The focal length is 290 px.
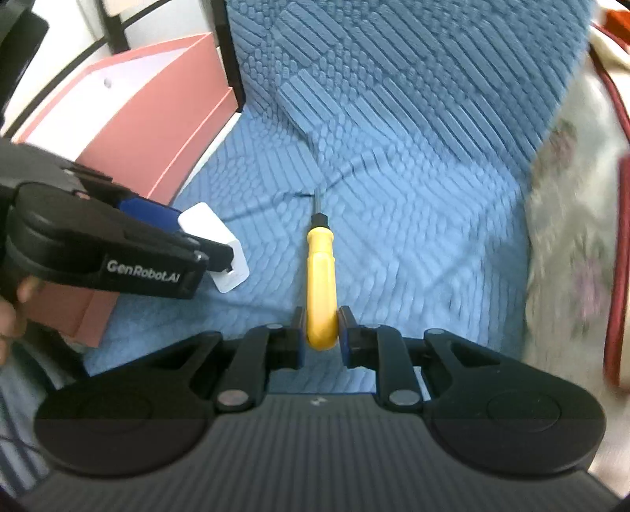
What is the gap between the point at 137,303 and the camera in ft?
0.70

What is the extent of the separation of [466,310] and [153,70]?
1.479 ft

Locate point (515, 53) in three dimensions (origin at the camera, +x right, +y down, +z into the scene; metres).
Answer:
(0.163, -0.158, 0.163)

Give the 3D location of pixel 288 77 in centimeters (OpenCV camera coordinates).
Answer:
(-3.3, -17.6, 27.4)

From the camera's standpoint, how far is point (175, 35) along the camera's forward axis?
23.10 inches

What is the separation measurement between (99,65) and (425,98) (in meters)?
0.48

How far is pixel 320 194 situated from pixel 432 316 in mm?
139

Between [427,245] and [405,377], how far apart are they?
178 mm

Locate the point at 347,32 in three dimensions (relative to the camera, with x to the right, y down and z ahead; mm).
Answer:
(26, -193, 216)

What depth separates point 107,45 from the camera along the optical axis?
36.2 cm

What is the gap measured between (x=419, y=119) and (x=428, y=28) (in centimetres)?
9.1

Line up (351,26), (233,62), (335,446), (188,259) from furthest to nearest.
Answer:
(233,62) → (351,26) → (188,259) → (335,446)

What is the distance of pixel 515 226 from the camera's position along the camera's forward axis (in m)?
0.23

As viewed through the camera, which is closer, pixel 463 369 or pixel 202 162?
pixel 463 369

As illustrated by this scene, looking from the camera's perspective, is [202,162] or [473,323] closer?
[473,323]

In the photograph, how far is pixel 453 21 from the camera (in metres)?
0.17

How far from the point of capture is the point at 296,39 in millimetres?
236

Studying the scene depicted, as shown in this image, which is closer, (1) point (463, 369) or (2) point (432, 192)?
(1) point (463, 369)

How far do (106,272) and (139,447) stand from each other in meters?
0.06

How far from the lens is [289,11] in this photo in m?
0.21

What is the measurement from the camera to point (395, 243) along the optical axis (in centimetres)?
23.0

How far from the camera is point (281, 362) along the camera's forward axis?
92 millimetres

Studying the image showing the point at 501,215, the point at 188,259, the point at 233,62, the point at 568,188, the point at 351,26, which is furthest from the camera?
the point at 233,62
